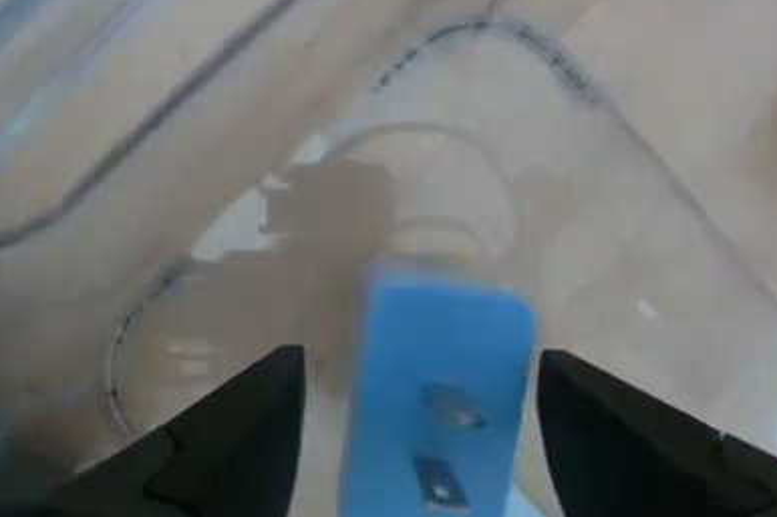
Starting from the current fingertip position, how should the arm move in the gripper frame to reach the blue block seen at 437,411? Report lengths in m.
right by 0.004; down by 0.007; forward by 0.000

